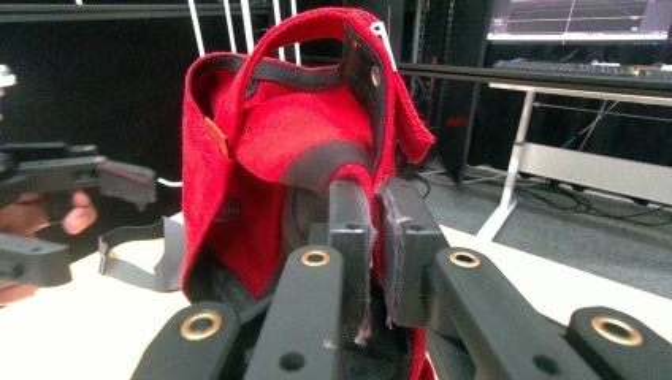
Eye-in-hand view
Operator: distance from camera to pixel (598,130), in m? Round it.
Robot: 1.7 m
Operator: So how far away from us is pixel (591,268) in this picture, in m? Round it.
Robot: 1.4 m
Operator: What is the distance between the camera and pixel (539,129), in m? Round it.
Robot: 1.8 m
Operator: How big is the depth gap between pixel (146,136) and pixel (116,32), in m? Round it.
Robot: 0.2 m
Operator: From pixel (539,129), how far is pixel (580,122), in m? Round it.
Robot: 0.2 m
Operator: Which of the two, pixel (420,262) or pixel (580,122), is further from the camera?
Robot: Pixel (580,122)
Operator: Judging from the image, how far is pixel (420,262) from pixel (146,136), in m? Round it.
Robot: 1.4 m
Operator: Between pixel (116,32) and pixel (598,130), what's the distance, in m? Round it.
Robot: 2.1 m
